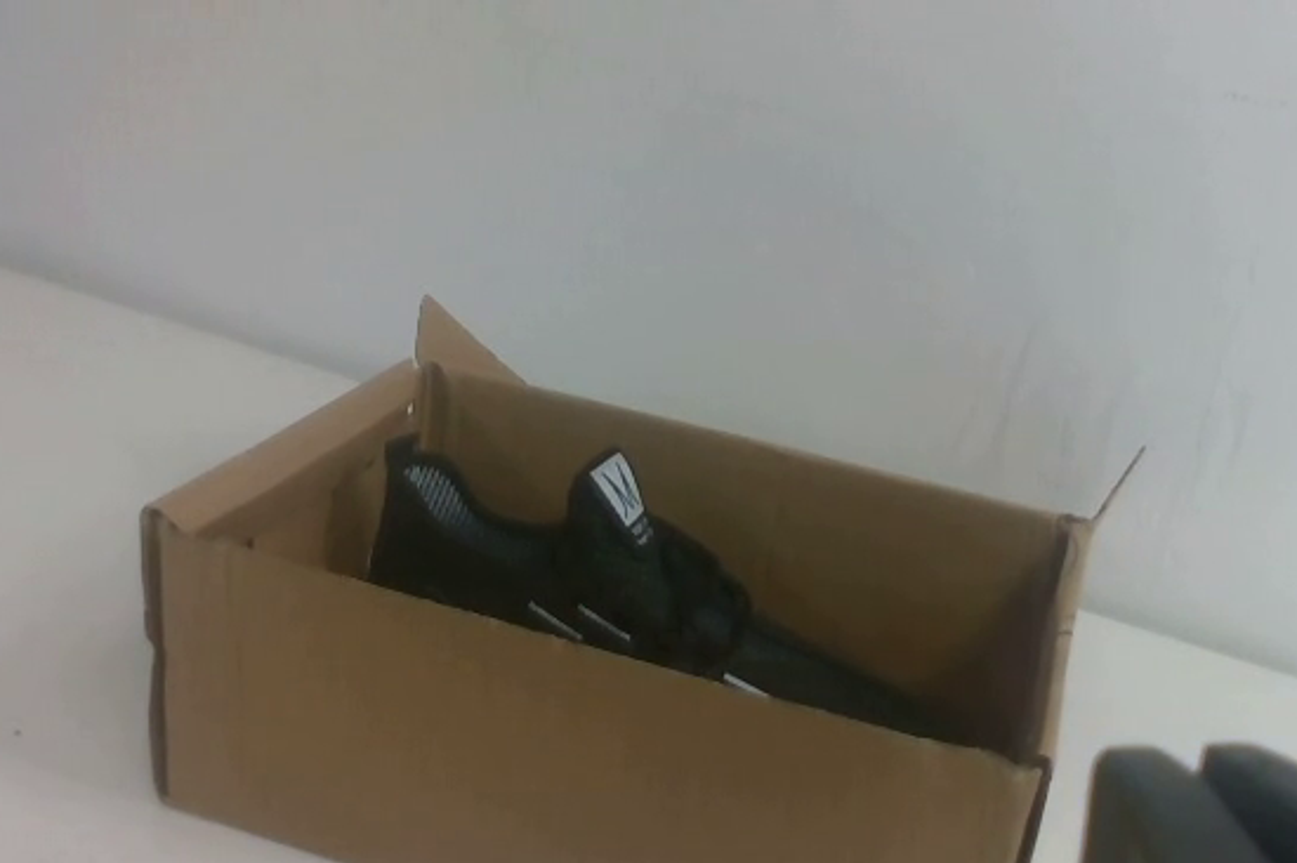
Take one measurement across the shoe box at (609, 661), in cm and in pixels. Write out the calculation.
Actual span ≈ 31.5 cm
Edges: (141, 539), (1050, 776)
Apparent span = √((1050 - 141)² + (776 - 539)²) = 939 px
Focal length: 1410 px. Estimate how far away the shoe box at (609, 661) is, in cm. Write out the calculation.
Depth = focal length × actual span / apparent span = 1410 × 31.5 / 939 = 47.3 cm
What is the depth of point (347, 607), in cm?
48.5
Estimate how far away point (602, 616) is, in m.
0.59
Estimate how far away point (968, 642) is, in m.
0.64
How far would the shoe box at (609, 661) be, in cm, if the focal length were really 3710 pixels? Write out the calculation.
Depth = focal length × actual span / apparent span = 3710 × 31.5 / 939 = 124.5 cm
